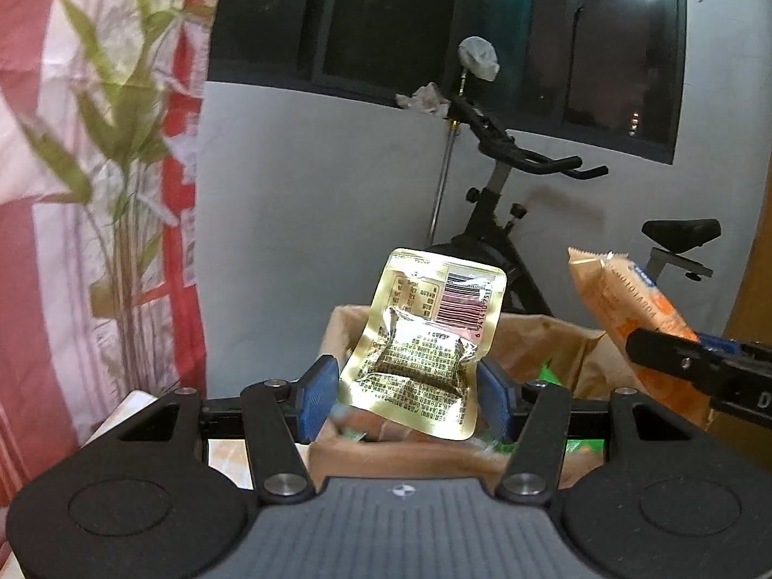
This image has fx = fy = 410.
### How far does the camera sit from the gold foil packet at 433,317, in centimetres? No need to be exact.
Its depth is about 16 centimetres.

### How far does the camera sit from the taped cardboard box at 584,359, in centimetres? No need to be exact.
Its depth is about 41 centimetres.

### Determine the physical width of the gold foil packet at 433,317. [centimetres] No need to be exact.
About 5 centimetres across.

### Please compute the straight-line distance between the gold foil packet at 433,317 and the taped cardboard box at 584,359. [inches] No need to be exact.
I'd say 13 inches.

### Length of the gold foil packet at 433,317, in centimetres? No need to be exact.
It's about 7 centimetres long.

